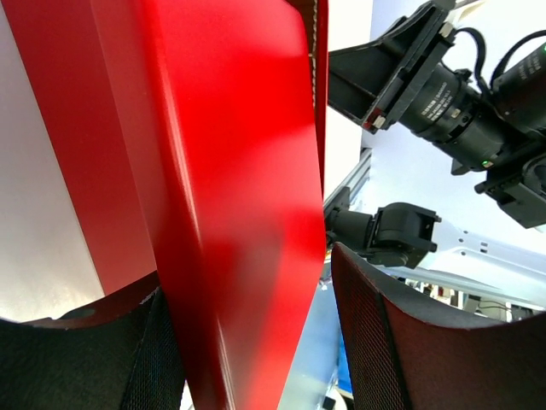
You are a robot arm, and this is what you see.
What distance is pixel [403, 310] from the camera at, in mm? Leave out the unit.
74

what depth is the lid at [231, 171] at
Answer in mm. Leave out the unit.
100

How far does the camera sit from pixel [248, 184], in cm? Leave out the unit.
11.2

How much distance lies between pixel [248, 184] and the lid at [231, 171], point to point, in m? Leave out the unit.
0.013

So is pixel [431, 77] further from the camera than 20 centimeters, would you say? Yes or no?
yes

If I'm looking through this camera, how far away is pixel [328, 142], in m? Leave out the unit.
0.472

